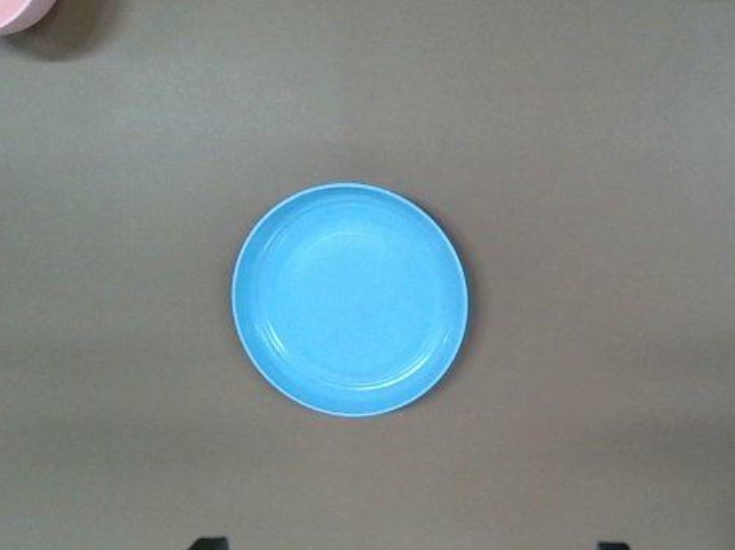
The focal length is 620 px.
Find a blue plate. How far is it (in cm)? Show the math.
Position in the image: (350, 300)
Opposite edges: (233, 299), (467, 299)
Span in pixels = 467 - 233 = 234 px
Actual span ≈ 20.1 cm
Distance = focal length × actual span / span in pixels = 620 × 20.1 / 234 = 53.3 cm
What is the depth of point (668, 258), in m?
0.533
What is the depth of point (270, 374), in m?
0.547
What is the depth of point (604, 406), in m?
0.564
